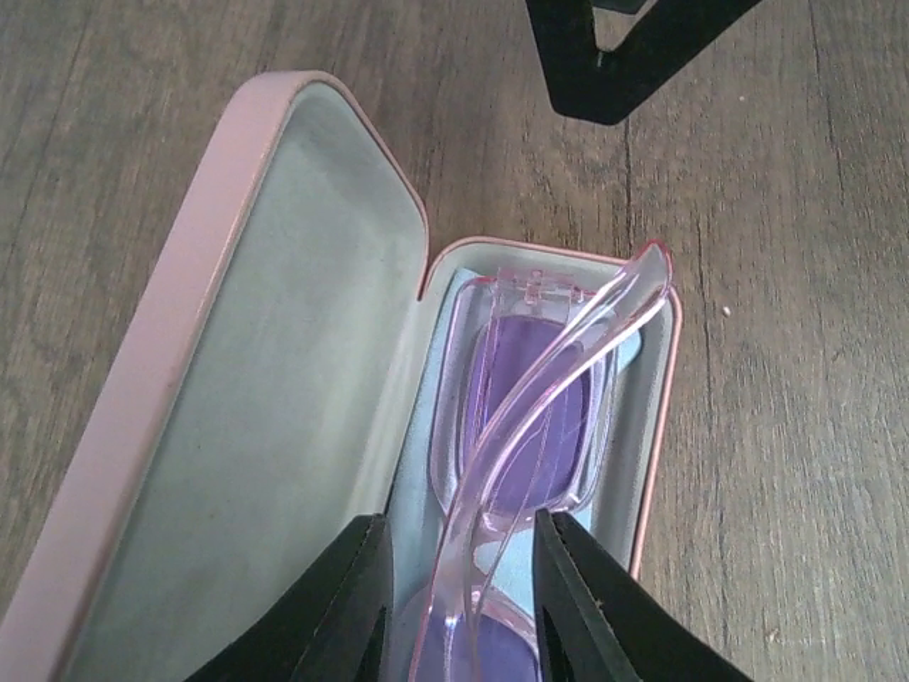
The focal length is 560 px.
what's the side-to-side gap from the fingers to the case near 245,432 Roughly 3.9 cm left for the case near 245,432.
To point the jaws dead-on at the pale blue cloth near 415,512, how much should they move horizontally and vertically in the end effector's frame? It's 1.3 cm left and 3.3 cm down.
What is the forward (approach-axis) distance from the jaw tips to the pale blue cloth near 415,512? Looks like 4.6 cm.
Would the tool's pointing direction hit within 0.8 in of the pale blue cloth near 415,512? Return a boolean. False
